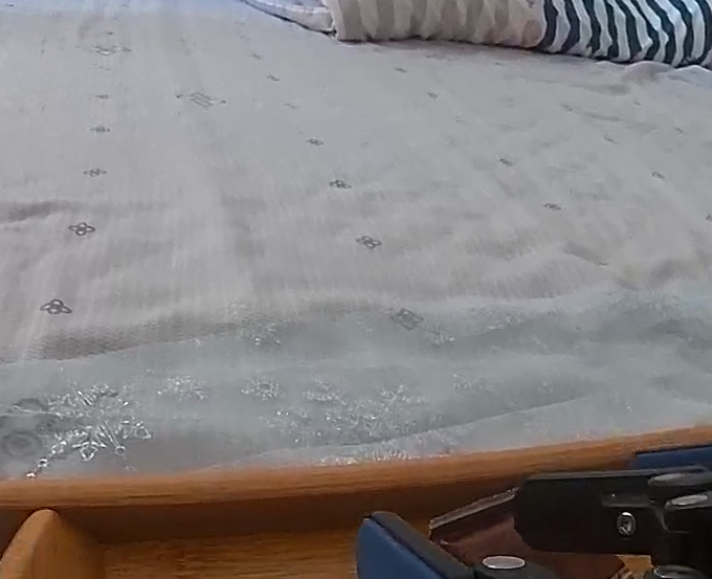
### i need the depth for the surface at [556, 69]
Approx. 37.6 in

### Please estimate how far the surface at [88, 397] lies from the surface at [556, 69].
Approx. 33.0 in

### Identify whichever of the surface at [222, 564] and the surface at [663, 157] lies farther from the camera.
The surface at [663, 157]

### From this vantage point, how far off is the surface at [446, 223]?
Approx. 18.3 in

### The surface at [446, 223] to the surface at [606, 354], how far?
Approx. 5.6 in

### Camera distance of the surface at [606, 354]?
Approx. 14.1 in

